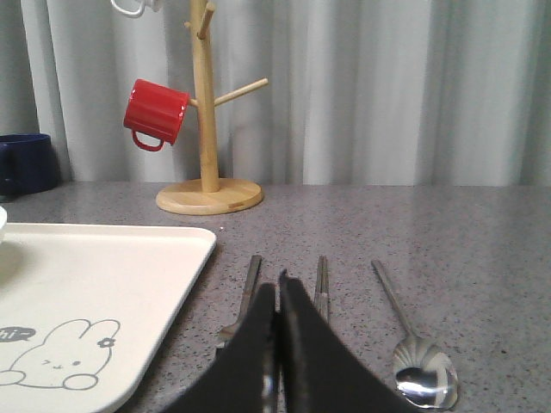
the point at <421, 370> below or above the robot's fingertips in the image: Below.
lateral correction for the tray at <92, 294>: Left.
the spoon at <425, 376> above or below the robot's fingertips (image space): Below.
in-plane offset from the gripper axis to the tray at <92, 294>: Left: 15.3 cm, then down: 12.8 cm.
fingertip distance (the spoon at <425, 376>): 17.6 cm.
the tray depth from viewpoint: 35.1 cm.
